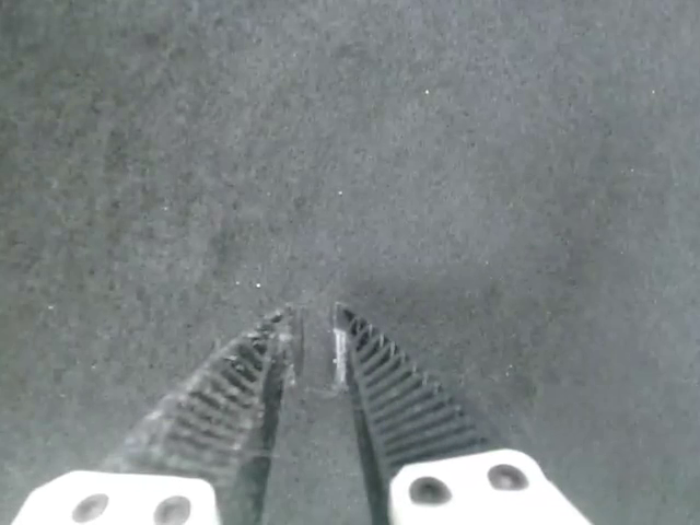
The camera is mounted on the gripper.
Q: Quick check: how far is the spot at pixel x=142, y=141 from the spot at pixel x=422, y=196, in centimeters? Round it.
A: 9 centimeters.
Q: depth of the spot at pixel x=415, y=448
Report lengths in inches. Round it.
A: 3 inches.
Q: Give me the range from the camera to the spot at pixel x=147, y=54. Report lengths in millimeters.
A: 141 millimeters.
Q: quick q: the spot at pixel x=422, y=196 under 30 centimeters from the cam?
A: Yes.
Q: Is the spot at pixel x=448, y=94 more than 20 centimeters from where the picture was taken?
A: No.
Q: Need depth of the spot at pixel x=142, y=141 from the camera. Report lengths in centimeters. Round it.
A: 14 centimeters.
